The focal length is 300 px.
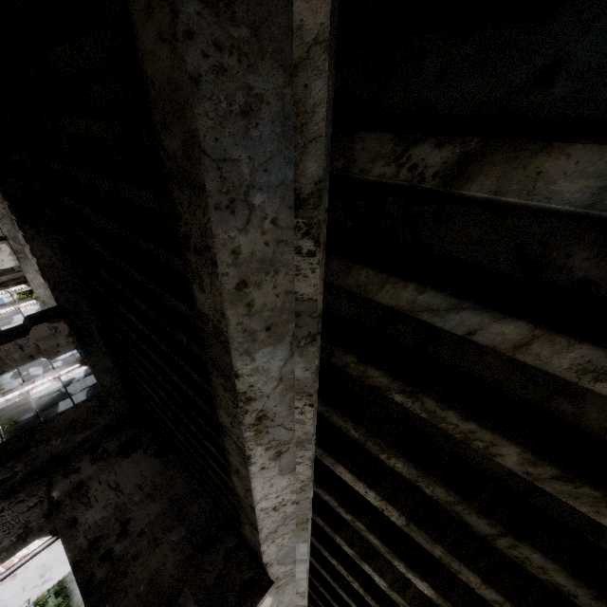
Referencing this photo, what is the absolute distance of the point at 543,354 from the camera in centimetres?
102

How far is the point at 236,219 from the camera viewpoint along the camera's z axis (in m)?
1.08

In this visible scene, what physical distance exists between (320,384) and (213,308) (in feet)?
3.62

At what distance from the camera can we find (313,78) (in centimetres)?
94

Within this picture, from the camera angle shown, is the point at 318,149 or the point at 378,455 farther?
the point at 378,455

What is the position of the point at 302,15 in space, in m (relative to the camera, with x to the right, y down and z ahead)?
(0.00, -0.82, 0.86)

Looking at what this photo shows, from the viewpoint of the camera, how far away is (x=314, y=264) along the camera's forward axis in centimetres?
127

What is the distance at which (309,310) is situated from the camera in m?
1.40

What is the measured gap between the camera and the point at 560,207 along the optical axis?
86 centimetres

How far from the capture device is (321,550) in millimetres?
3137

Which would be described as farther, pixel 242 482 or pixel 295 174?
pixel 242 482

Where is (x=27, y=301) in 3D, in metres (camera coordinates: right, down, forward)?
(-11.61, -0.10, 12.79)

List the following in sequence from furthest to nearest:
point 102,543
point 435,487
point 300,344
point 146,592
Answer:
point 102,543
point 146,592
point 435,487
point 300,344

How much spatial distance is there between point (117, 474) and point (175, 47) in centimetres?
836

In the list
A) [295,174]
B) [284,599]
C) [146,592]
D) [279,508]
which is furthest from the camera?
[146,592]

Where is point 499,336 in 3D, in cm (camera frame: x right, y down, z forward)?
(71, 12, 109)

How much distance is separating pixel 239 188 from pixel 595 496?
5.45 feet

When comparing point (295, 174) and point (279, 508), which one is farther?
point (279, 508)

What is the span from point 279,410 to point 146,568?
20.0 ft

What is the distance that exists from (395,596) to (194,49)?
358 centimetres

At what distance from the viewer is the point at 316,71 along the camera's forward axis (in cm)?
93

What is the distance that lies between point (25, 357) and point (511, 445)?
7.63 m

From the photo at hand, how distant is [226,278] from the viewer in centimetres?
117
